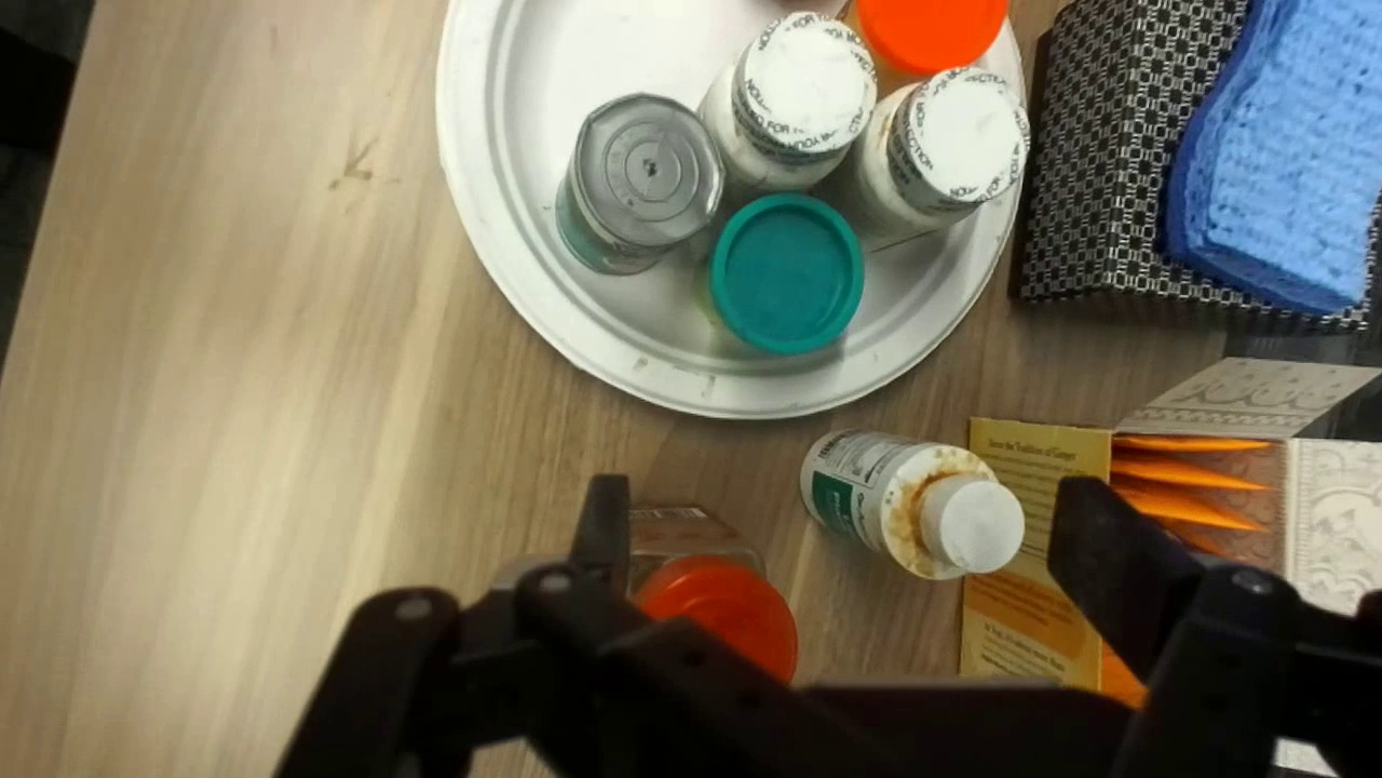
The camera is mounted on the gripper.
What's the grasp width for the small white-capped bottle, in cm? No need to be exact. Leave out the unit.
4
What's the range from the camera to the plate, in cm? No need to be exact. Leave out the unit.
27
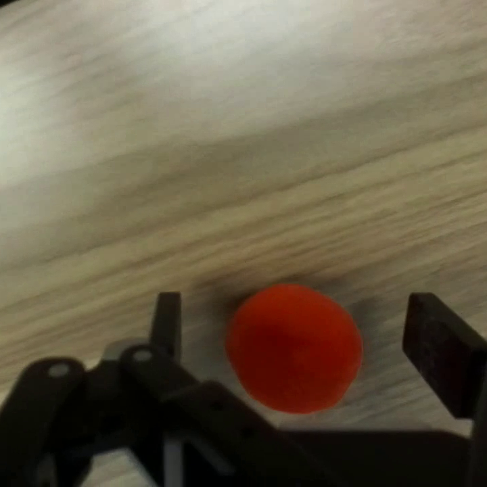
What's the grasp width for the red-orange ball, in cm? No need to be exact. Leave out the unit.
4
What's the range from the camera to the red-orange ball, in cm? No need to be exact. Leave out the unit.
15
